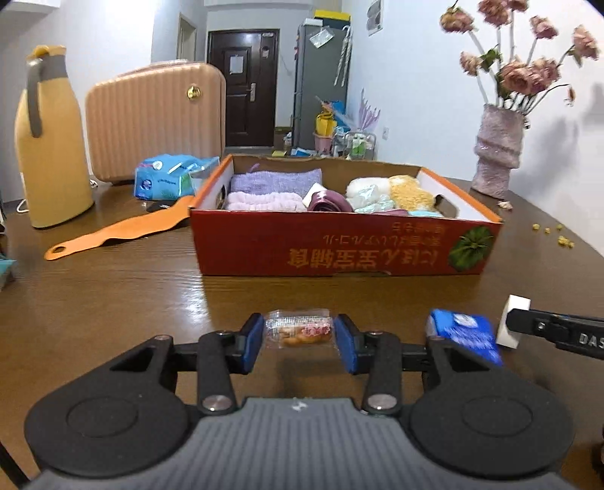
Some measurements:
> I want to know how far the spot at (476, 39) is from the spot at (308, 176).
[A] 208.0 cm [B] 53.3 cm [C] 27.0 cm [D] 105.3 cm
[D] 105.3 cm
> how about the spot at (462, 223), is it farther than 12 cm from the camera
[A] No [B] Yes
[B] Yes
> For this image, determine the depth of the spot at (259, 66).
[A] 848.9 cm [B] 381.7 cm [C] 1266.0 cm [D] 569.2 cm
[B] 381.7 cm
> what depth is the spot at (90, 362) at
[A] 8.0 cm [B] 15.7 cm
[B] 15.7 cm
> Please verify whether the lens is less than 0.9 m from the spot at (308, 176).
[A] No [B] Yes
[B] Yes
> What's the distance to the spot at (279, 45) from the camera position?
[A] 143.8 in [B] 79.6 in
[A] 143.8 in
